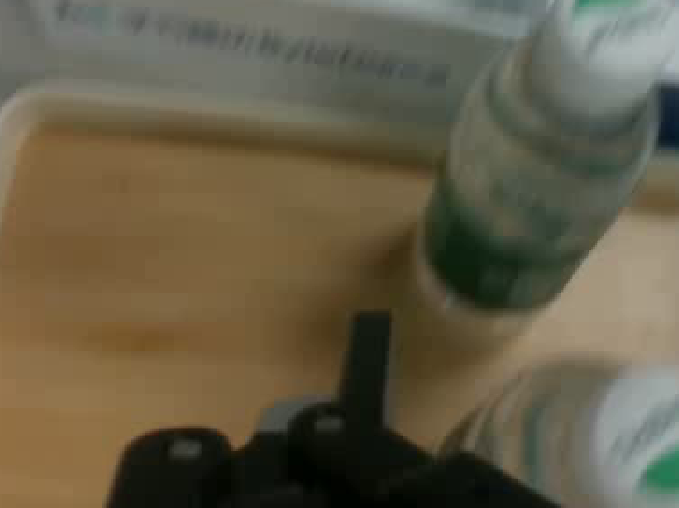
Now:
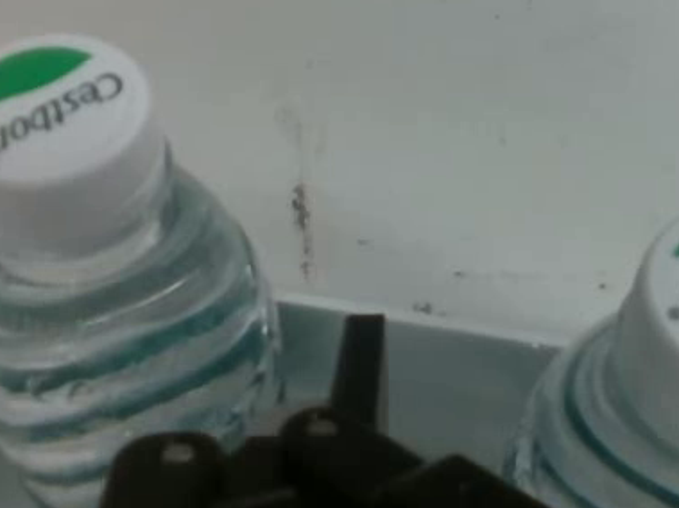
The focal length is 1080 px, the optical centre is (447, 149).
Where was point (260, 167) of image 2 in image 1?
out of view
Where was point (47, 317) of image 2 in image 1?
out of view
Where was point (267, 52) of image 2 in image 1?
out of view
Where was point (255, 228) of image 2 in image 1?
out of view
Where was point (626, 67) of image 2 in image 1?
out of view
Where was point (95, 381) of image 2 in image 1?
out of view
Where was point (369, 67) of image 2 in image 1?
out of view
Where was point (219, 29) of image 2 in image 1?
out of view
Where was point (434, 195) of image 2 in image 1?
out of view
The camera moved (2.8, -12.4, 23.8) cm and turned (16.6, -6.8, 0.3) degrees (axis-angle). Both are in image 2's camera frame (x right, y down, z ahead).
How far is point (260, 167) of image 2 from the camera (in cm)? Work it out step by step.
In image 1: out of view, so can't triangulate
Depth ≈ 39.5 cm
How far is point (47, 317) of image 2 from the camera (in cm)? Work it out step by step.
In image 1: out of view, so can't triangulate
Depth ≈ 18.1 cm
